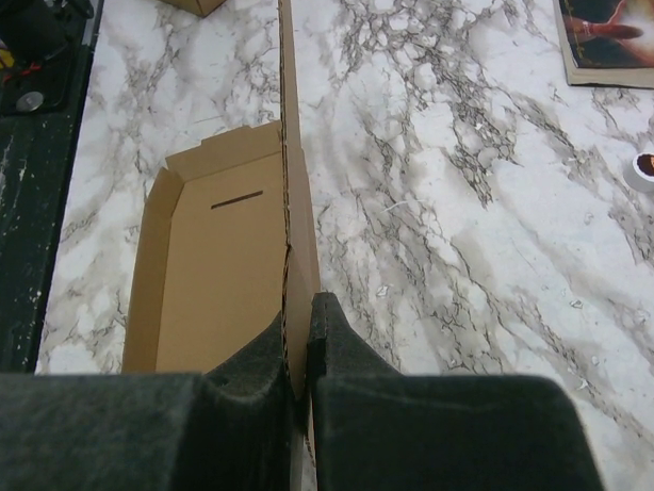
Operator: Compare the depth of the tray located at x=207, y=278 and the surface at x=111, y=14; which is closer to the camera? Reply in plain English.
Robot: The tray located at x=207, y=278.
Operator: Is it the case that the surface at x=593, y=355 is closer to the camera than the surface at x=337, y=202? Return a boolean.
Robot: True
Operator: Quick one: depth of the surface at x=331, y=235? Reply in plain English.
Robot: It's about 354 mm away.
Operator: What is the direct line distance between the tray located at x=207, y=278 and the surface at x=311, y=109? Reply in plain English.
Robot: Approximately 206 mm.
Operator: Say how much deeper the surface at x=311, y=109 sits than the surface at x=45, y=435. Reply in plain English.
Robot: Approximately 394 mm.
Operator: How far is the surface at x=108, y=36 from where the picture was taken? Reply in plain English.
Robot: It's 513 mm away.
